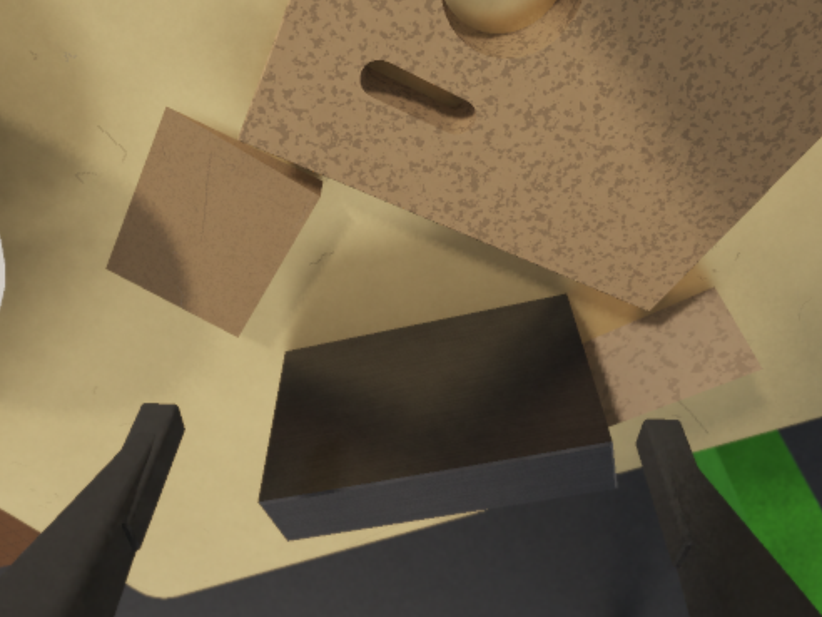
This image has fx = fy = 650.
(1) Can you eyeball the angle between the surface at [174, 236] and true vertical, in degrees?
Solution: 80
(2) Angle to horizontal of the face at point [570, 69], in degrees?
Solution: 0
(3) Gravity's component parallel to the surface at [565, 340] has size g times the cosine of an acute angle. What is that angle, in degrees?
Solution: 0
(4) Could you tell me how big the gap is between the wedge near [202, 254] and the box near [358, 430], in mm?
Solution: 21
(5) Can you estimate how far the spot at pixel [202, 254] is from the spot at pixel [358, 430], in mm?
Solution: 80
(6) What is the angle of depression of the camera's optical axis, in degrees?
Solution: 48
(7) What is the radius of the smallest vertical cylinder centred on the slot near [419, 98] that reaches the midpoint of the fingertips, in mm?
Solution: 52
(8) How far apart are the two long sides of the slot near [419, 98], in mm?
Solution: 10
